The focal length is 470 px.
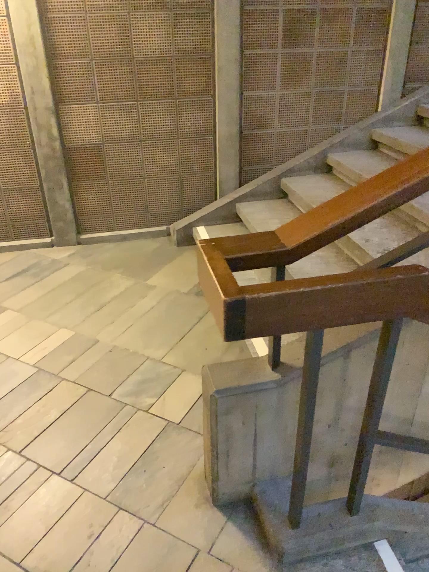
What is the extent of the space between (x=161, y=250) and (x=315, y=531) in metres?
2.26

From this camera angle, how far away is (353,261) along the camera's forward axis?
232 centimetres

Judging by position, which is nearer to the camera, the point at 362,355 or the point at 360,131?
the point at 362,355

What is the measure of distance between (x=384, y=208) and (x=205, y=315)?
4.93ft

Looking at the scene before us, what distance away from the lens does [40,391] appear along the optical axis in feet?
6.91

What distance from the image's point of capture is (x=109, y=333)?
248cm

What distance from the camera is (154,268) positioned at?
10.2 feet

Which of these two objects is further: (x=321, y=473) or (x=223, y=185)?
(x=223, y=185)

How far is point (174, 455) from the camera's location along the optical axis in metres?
1.77

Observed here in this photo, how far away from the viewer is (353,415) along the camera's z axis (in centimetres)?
151

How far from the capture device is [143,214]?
348 cm

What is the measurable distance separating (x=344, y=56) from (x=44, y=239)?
8.04 feet

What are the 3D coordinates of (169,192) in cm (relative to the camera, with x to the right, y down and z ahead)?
(-32, -64, 344)

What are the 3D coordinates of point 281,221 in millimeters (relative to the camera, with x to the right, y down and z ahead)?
(435, -375, 3037)

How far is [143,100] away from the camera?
10.2 ft

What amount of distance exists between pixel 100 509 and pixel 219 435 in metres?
0.51

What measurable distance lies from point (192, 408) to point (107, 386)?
1.35ft

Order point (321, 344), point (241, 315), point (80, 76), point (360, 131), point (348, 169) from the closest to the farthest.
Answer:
point (241, 315), point (321, 344), point (80, 76), point (348, 169), point (360, 131)

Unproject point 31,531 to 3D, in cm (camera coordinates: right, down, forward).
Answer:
(-59, 81, 153)

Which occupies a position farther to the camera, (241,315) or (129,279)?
(129,279)

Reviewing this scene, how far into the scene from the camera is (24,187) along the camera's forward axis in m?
3.21

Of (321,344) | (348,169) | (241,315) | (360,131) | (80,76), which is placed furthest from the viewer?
(360,131)

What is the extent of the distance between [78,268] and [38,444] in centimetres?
151
